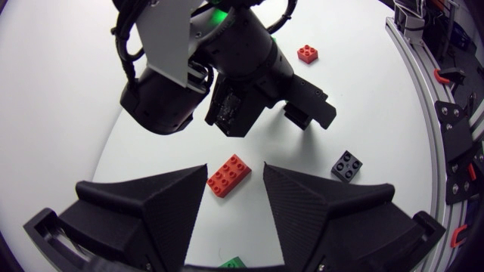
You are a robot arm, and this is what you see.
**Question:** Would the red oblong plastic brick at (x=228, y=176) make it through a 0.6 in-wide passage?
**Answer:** no

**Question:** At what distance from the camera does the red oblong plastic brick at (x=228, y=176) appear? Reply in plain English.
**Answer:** The distance between the lens and the red oblong plastic brick at (x=228, y=176) is 0.241 m.

